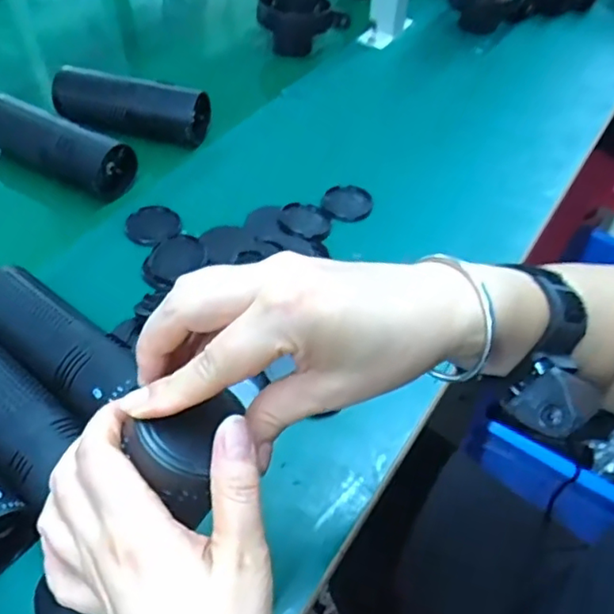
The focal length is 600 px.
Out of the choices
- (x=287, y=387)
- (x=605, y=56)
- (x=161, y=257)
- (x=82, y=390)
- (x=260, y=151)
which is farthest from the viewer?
(x=605, y=56)

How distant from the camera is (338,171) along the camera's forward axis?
2.558 feet

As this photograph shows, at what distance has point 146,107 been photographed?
648mm

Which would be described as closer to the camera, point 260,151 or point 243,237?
point 243,237

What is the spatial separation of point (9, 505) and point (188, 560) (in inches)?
6.72

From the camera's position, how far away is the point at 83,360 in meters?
0.397

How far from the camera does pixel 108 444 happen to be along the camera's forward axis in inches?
9.72

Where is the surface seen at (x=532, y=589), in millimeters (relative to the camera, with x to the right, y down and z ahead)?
(185, 232, 484)

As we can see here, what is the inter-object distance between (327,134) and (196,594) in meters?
0.631

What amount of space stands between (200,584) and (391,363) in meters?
0.112

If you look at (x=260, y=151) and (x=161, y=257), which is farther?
(x=260, y=151)

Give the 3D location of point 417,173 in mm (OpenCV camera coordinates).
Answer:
(141, -168, 758)

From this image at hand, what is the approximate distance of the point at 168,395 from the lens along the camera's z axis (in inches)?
9.37

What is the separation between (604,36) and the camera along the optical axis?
1023 mm

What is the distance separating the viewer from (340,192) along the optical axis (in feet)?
1.996

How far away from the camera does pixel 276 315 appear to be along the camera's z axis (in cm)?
22.1

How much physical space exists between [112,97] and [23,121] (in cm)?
9.5

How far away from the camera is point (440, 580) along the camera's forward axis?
538mm

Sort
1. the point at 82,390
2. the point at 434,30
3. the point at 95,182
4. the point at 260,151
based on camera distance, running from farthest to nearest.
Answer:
the point at 434,30, the point at 260,151, the point at 95,182, the point at 82,390

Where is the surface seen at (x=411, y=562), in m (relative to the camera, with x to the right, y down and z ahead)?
(0.103, 0.251, 0.580)

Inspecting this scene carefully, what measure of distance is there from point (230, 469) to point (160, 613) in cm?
5.7

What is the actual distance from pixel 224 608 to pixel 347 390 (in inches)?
3.72

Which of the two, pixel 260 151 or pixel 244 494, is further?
pixel 260 151
